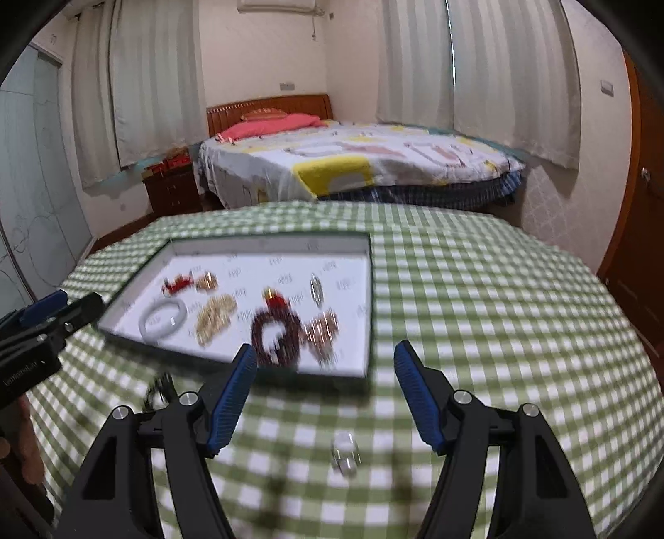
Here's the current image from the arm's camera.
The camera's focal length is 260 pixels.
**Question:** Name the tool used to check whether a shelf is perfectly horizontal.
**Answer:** A spirit level

**Question:** How far does the camera sit from the point at (x=321, y=329), in millimeters? Digits only.
**Answer:** 218

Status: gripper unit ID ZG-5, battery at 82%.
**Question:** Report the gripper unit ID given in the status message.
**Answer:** The gripper unit ID is ZG-5.

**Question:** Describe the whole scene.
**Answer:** A shallow, dark-edged box with a white inside sits on a green-and-white checked cloth, holding several jewelry-like items, including a dark beaded loop and a pale ring. A small clear, shiny object lies on the cloth between gripper fingers with blue pads. Behind the table are a bed with a patterned cover and red pillow, a nightstand and pale curtains.

**Question:** Any idea how far the point at (x=321, y=329) is from point (x=323, y=333), in millimeters? Digits only.
**Answer:** 5

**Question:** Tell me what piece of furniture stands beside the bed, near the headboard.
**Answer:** A small dark wooden nightstand

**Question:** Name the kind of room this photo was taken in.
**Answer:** A bedroom

